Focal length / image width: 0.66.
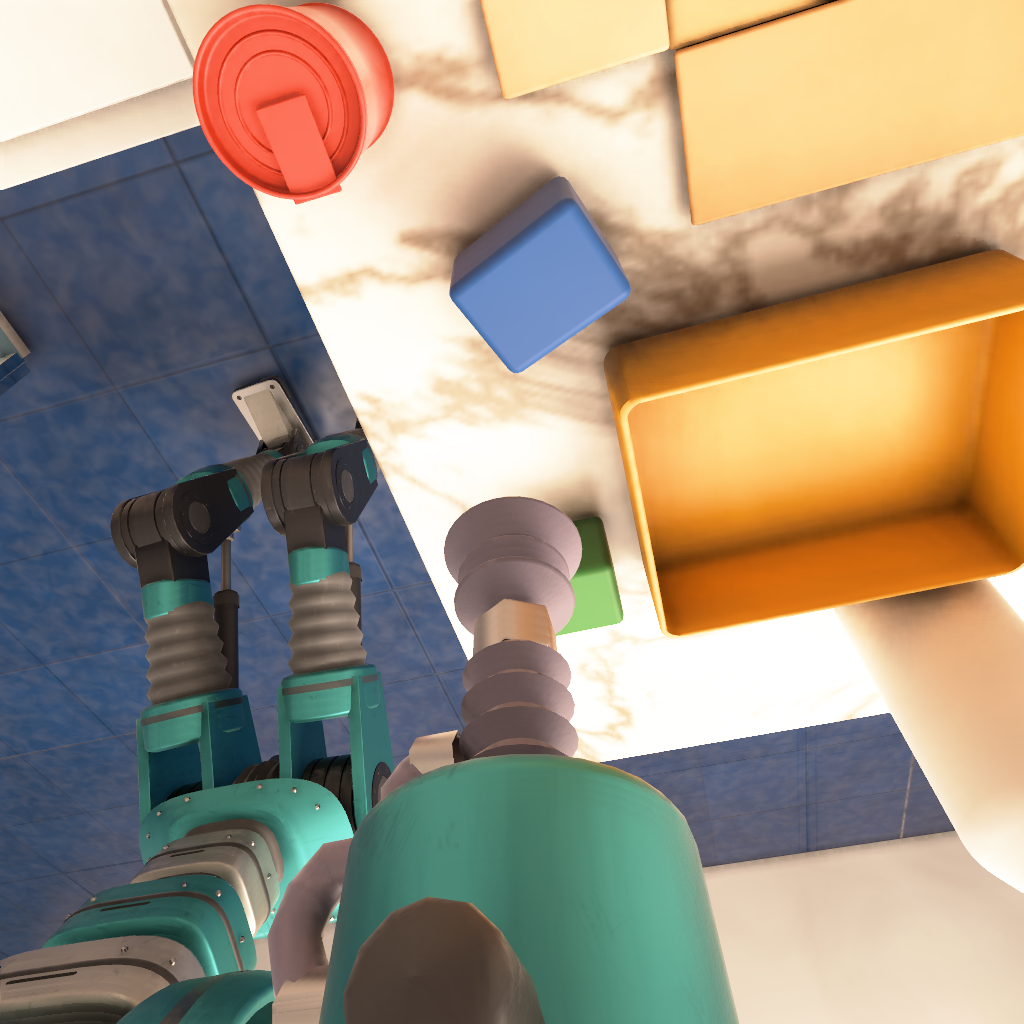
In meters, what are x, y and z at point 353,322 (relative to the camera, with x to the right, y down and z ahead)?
(-0.064, -0.077, 0.278)

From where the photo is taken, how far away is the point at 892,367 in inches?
11.49

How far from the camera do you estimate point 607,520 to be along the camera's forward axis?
342 millimetres

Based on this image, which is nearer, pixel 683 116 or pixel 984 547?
pixel 683 116

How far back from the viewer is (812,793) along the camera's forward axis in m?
2.085

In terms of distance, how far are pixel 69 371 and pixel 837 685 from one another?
1312 millimetres

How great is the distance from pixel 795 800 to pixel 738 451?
7.054 feet

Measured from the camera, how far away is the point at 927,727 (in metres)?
0.289

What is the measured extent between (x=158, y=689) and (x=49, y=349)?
731 millimetres

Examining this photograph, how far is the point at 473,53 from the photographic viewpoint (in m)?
0.225

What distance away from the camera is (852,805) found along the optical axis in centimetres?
213.1

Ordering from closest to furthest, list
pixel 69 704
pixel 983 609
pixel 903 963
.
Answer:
1. pixel 983 609
2. pixel 69 704
3. pixel 903 963

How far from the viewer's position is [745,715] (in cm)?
43.8

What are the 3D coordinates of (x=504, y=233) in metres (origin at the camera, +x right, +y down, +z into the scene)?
(-0.003, -0.095, 0.235)

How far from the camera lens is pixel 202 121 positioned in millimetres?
178

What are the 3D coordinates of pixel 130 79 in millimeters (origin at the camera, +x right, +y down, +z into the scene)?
(-275, -312, 496)

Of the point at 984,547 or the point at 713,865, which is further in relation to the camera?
the point at 713,865

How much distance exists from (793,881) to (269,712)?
68.83 inches

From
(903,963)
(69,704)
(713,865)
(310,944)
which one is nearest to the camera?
(310,944)

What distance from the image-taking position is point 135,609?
5.140 ft

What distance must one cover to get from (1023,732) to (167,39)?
64.0cm

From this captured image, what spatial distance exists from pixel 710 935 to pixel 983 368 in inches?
12.11

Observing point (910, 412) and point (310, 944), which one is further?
point (910, 412)
